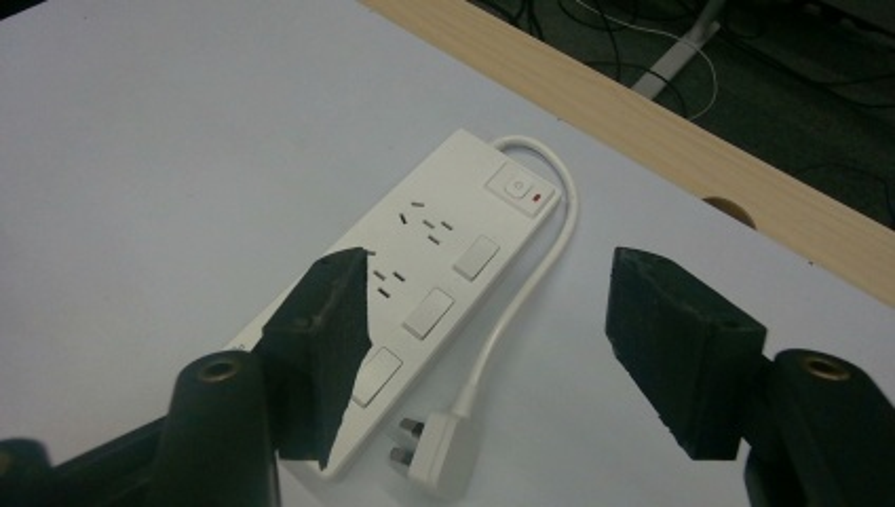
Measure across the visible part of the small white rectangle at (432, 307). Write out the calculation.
Physical size ≈ 2.9 cm
Opposite edges: (411, 333), (445, 292)
Size in the image = √((445 - 411)² + (333 - 292)²) = 53 px
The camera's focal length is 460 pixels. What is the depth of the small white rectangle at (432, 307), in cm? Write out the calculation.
Depth = focal length × physical size / size in the image = 460 × 2.9 / 53 = 25.2 cm
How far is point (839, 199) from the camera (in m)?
1.198
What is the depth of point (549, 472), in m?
0.235
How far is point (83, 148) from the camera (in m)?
0.314
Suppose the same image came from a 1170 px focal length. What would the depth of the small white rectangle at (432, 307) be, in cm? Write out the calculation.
Depth = focal length × physical size / size in the image = 1170 × 2.9 / 53 = 64.0 cm
